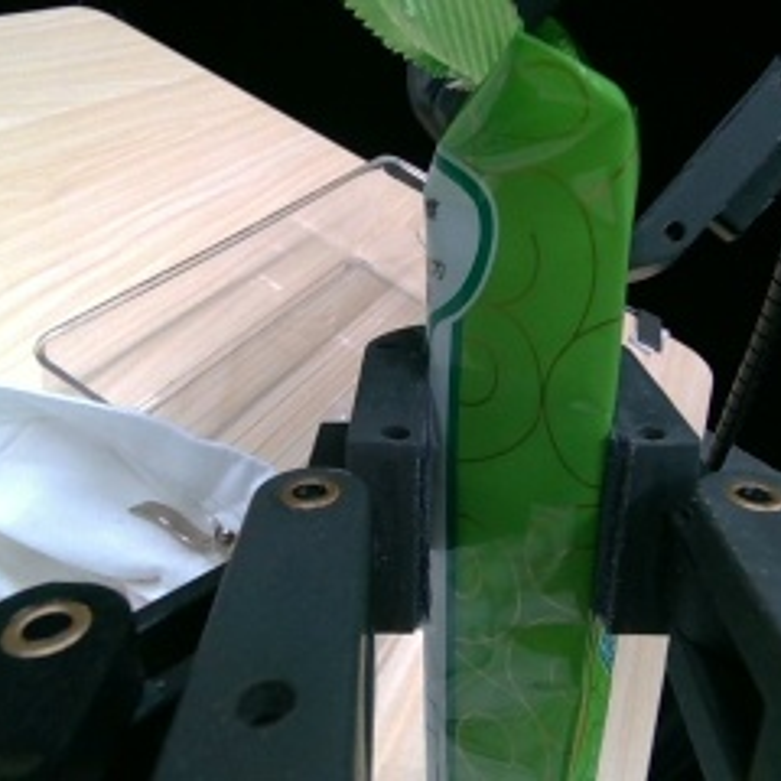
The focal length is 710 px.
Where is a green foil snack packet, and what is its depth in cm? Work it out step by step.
Pixel: (528, 193)
Edges: (436, 402), (612, 412)
Span in pixels = sqrt((612 - 436)^2 + (412 - 402)^2) = 176 px
Physical span: about 2.1 cm
Depth = focal length * physical span / span in pixels = 710 * 2.1 / 176 = 8.5 cm
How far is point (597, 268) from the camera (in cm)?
7.9
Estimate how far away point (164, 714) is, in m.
0.06
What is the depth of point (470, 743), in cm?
9.8
